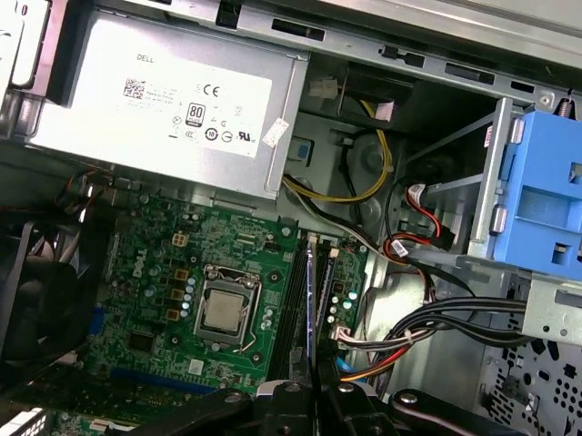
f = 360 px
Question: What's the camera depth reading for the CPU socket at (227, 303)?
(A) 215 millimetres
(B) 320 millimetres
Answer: (B)

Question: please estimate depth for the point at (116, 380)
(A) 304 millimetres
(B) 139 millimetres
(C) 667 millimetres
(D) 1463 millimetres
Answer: (A)

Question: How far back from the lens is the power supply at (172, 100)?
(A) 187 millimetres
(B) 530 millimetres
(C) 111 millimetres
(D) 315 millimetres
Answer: (A)

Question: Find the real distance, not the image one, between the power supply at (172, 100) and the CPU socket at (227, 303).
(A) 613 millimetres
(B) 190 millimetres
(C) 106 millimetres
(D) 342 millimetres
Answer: (B)

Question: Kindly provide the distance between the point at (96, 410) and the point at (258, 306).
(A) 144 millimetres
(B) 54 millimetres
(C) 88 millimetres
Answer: (A)

